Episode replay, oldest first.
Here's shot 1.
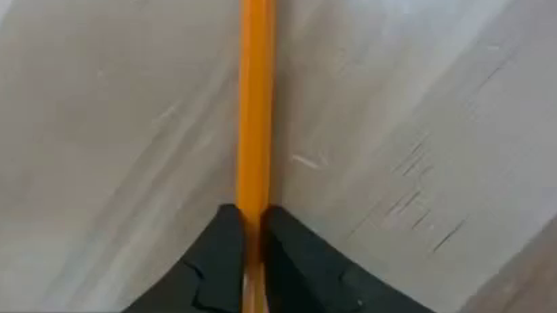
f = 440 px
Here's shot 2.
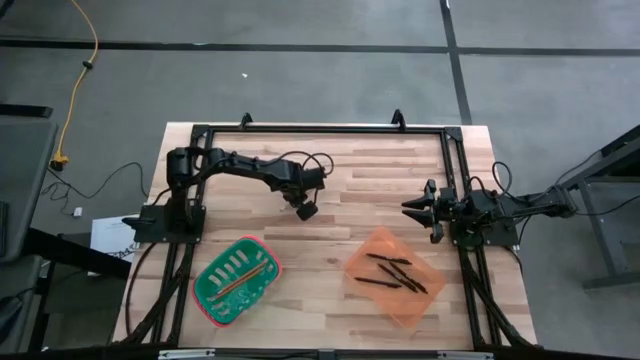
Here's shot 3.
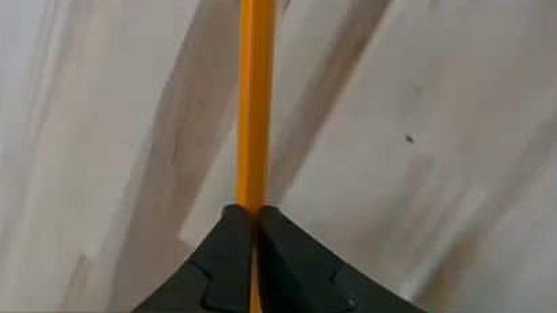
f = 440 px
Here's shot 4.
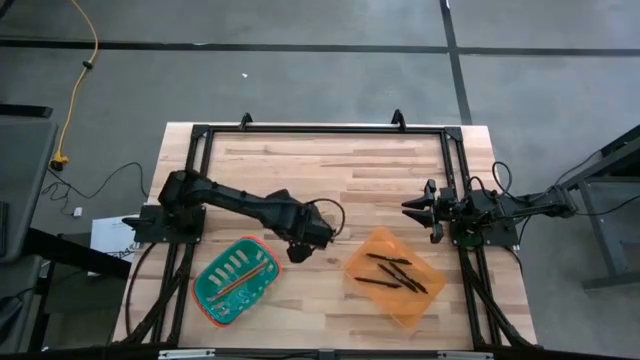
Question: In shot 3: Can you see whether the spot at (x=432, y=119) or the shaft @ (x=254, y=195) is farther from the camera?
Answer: the spot at (x=432, y=119)

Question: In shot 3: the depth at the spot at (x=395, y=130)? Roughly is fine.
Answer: ~9 inches

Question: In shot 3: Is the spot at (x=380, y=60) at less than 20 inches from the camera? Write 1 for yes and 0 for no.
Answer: 1

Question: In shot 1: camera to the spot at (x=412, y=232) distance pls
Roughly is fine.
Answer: ~4 inches

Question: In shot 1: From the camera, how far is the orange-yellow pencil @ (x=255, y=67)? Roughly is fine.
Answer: ~4 inches

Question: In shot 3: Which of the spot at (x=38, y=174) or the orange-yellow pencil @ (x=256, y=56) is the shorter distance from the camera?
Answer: the orange-yellow pencil @ (x=256, y=56)

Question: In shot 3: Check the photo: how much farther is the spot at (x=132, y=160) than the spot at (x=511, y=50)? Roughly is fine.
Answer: ~2 inches

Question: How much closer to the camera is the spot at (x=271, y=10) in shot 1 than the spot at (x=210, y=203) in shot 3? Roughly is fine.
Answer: 7 inches

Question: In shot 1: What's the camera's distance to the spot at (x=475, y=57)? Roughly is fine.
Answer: ~4 inches

